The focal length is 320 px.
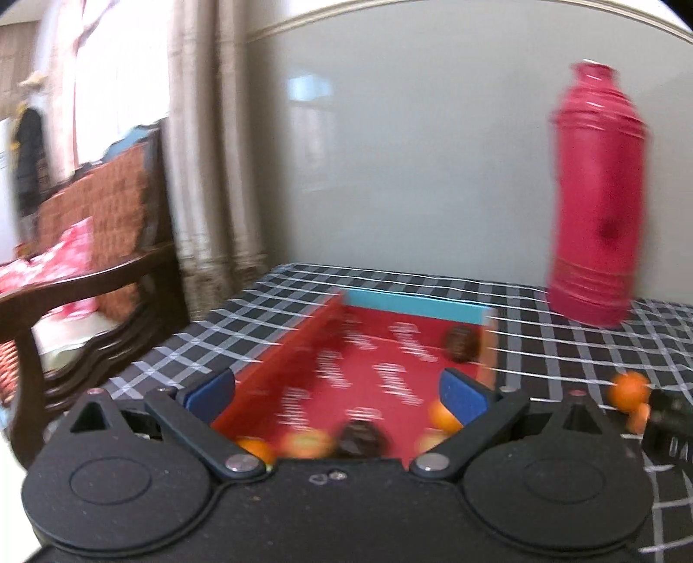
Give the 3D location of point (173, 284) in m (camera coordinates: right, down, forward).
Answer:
(-0.400, -0.025, 0.704)

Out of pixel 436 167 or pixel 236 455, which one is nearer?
pixel 236 455

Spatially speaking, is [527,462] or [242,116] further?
[242,116]

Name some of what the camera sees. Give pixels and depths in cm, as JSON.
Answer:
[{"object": "wooden sofa", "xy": [90, 278], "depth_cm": 49.1}, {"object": "red box", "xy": [368, 376], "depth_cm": 31.0}]

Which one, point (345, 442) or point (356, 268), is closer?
point (345, 442)

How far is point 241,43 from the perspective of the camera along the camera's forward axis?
50.2 centimetres

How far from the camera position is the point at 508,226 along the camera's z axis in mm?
487

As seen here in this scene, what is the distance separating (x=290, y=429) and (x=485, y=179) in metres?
0.476

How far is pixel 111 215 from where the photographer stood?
28.87 inches

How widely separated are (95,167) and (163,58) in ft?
2.030

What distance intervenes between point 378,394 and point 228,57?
663 mm

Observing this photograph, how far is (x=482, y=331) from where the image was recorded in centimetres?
30.6

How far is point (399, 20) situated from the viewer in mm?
425

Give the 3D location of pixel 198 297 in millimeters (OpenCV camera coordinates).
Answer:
(-307, 7, 656)

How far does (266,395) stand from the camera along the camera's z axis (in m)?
0.250

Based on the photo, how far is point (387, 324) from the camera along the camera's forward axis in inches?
14.16

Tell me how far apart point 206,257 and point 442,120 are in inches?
20.15

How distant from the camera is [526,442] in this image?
2.38 inches
